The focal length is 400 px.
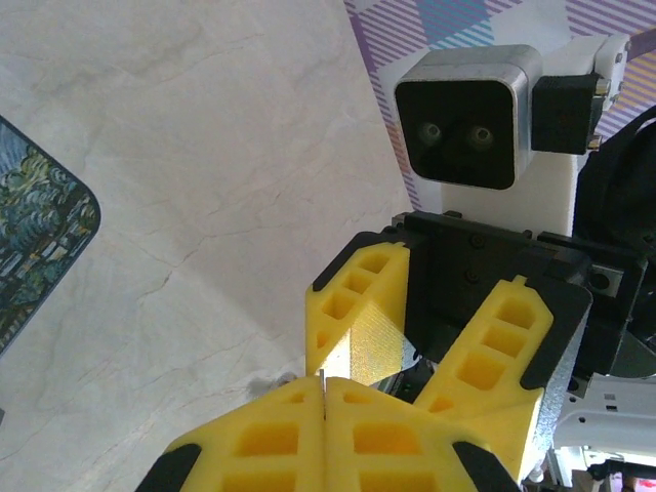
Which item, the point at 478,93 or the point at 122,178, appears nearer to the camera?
the point at 478,93

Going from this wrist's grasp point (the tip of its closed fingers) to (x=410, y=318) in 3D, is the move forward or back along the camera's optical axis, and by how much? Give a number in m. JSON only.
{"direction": "forward", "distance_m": 0.073}

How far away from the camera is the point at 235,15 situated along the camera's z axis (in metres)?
0.360

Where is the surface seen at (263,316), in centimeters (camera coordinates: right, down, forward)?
(-4.7, 5.6, 32.6)

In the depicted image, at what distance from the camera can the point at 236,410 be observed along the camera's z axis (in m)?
0.073

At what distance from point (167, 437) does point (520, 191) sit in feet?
0.769

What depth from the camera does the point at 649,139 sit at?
17.8 centimetres

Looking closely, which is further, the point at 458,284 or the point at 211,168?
the point at 211,168

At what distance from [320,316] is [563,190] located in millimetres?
98

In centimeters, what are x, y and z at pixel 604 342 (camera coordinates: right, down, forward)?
(10.1, 3.4, 14.3)

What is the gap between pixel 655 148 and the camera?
174 mm

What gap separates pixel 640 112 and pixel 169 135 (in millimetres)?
583

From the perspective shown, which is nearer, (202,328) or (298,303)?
(202,328)

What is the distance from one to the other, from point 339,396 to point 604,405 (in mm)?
392

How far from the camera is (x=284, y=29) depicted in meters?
0.424

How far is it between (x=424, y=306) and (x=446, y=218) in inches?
1.55

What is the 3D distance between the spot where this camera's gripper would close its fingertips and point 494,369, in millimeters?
50

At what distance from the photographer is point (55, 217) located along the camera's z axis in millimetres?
142

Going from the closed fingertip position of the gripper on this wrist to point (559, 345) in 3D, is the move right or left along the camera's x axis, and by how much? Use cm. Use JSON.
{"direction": "right", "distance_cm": 6.4}

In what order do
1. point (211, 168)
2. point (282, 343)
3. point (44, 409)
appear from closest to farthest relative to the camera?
1. point (44, 409)
2. point (211, 168)
3. point (282, 343)

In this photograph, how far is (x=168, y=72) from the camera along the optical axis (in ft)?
0.943

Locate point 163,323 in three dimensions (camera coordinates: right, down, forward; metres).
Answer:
(-0.100, 0.048, 0.252)

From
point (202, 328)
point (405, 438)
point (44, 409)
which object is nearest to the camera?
point (405, 438)

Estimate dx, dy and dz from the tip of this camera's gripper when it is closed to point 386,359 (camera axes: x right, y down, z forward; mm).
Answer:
(25, 9, 65)

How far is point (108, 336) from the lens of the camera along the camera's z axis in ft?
0.729

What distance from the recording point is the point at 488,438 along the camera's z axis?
10.3 centimetres

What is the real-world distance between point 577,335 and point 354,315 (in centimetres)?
6.6
